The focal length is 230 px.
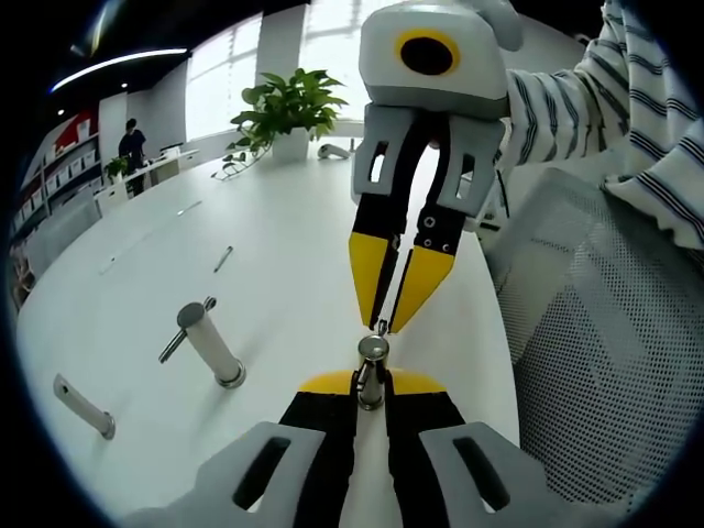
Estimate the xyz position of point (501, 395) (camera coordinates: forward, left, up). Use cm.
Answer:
(13.3, -9.9, -9.4)

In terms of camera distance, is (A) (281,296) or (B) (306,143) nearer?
(A) (281,296)

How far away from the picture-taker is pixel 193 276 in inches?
8.51

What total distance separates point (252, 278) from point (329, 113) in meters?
0.76

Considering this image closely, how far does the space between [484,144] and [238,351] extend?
0.21 metres

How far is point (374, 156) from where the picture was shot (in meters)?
0.12

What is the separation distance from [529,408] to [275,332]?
22.4cm

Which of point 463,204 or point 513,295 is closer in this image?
point 463,204

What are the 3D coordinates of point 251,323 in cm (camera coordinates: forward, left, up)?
(17.6, 9.8, -4.7)

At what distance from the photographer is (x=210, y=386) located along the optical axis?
123mm

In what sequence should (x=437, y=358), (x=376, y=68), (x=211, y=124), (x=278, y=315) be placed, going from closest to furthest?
(x=376, y=68) < (x=437, y=358) < (x=278, y=315) < (x=211, y=124)

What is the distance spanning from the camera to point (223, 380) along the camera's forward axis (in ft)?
0.41

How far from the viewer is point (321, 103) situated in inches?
24.15

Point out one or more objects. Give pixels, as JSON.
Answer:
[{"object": "mesh chair", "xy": [616, 363]}]

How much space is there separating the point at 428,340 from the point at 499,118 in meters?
0.17

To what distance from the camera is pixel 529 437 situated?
115 mm

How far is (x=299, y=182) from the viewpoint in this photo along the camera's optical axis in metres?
0.51

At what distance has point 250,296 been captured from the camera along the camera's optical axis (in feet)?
0.66
